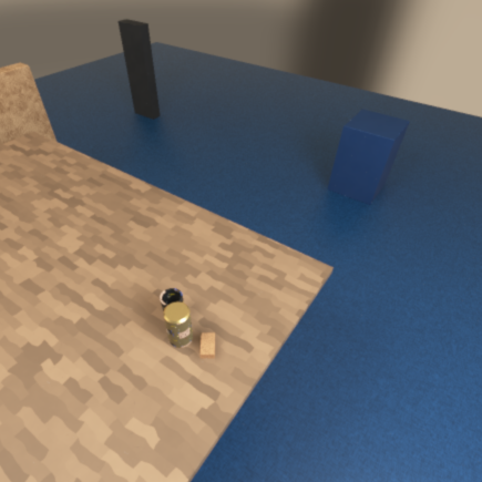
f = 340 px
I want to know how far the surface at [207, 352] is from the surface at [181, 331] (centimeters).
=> ~9 centimeters.
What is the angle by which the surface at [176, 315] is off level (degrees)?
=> ~2 deg.
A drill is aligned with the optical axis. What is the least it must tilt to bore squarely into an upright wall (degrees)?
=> ~42 deg.
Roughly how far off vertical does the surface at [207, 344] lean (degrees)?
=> ~90 deg.
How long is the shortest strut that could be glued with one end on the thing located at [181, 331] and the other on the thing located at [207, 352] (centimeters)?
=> ~2 centimeters.
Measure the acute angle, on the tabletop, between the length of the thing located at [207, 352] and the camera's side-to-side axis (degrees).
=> ~88 deg.
